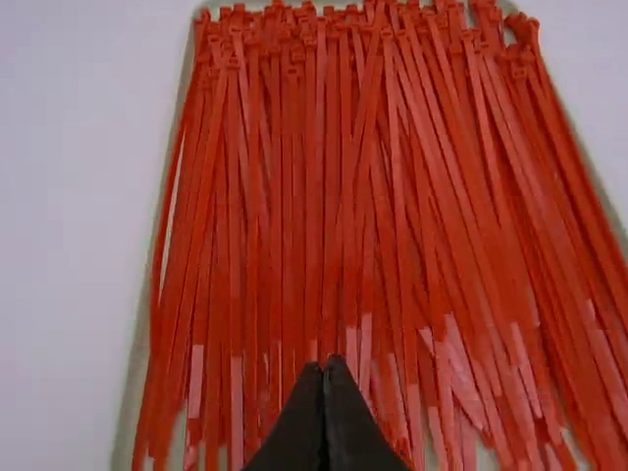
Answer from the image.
Q: Find the real distance, not the image one, between point 468,254 and point 513,327.
A: 42 mm.
Q: As seen in the photo, which lies farther from the camera: point 468,254 or point 296,96?
A: Point 296,96.
Q: I need the actual distance from point 272,412 to point 296,96, not the on-screen one.
A: 189 mm.
Q: I want to know how far point 580,361 is from the camera.
A: 182 mm.
Q: which is nearer, point 272,412 or point 202,268
A: Point 272,412.
Q: Compute the depth of point 513,327 in camera coordinates.
A: 187 mm.
Q: Quick one: depth of point 38,419?
A: 171 mm.
